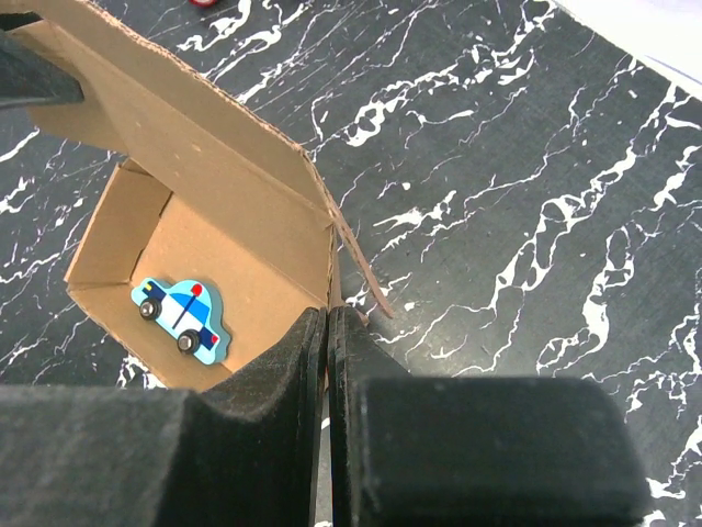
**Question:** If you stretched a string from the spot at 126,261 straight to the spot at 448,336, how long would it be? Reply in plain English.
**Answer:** The actual distance between the spot at 126,261 and the spot at 448,336 is close to 9.4 inches.

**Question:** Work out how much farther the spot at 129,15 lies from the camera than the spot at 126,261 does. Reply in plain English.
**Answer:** Relative to the camera, the spot at 129,15 is deeper than the spot at 126,261 by 3.5 inches.

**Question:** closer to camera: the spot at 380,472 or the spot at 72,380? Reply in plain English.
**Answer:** Looking at the spot at 380,472 and the spot at 72,380, what sits nearer the lens is the spot at 380,472.

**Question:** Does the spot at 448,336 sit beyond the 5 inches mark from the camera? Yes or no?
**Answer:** yes

